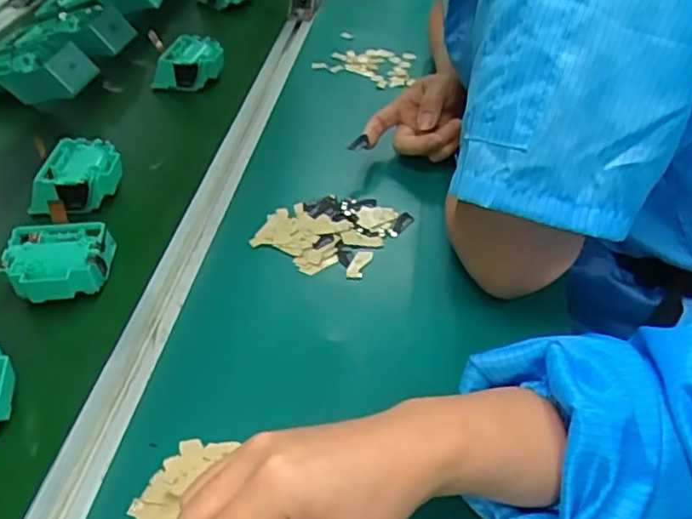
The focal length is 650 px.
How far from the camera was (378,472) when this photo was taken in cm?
30.8

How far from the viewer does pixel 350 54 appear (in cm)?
82.7

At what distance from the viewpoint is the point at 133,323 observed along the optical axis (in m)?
0.498

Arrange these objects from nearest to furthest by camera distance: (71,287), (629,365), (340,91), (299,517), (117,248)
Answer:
(299,517)
(629,365)
(71,287)
(117,248)
(340,91)

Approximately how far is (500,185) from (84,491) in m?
0.320

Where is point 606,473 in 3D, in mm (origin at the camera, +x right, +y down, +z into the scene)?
(129, 106, 327)

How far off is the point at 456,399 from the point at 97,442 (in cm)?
23.3

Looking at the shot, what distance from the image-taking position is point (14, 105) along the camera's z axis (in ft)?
2.451

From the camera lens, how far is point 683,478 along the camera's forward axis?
36.2 cm

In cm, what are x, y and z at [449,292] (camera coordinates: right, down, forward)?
(8.5, 2.7, 53.7)

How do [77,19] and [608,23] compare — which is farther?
[77,19]

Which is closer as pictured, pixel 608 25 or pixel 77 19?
pixel 608 25

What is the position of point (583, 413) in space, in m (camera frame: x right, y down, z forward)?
(0.118, 0.076, 0.328)

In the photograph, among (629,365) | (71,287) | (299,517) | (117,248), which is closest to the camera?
(299,517)

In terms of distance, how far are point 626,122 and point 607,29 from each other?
0.192 feet

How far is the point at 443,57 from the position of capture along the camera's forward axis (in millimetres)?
647

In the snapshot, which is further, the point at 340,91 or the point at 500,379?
the point at 340,91

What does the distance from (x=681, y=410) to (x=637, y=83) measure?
0.198 meters

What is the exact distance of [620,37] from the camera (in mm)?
400

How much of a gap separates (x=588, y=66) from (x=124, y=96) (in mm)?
561

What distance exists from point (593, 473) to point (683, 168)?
0.283 metres

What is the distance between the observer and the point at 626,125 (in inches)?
16.42

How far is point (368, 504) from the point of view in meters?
0.302
